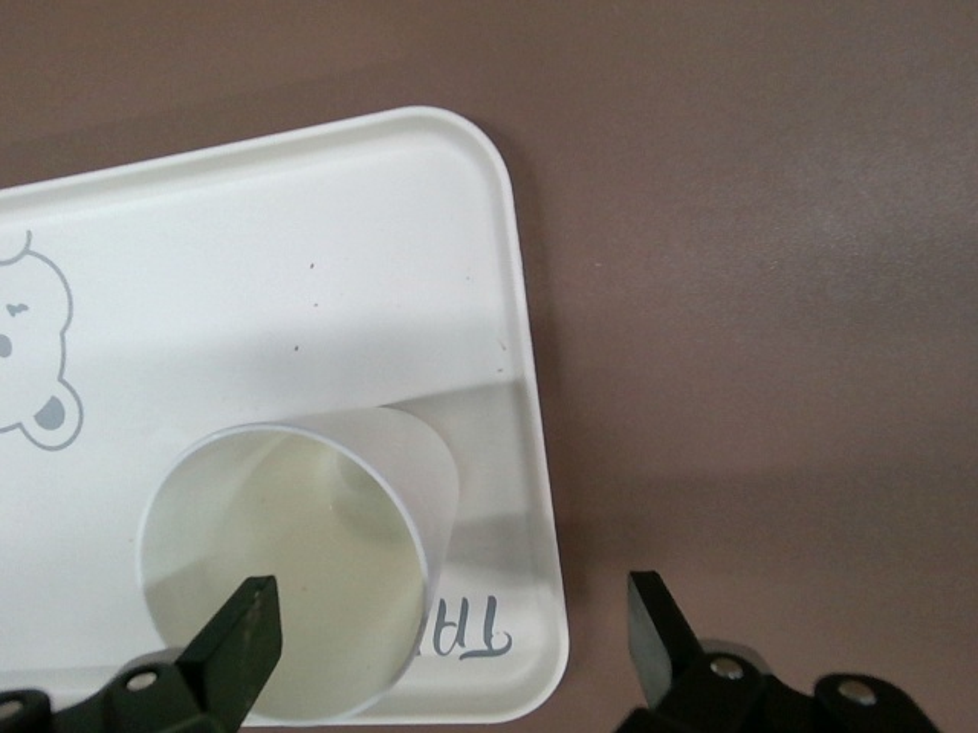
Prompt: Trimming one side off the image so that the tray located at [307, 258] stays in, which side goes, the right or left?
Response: right

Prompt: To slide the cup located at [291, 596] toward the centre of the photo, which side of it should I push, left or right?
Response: left

